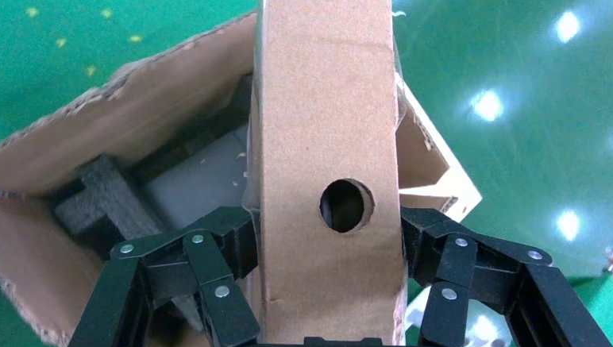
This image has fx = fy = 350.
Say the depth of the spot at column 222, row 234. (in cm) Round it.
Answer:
about 11 centimeters
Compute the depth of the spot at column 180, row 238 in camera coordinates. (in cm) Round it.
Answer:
about 11 centimeters
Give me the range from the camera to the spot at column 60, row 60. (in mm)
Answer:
about 446 millimeters
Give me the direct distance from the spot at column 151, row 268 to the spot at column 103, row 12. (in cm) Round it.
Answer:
about 49 centimeters
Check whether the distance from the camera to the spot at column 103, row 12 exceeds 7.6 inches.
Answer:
yes
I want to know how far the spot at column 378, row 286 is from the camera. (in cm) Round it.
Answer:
about 12 centimeters
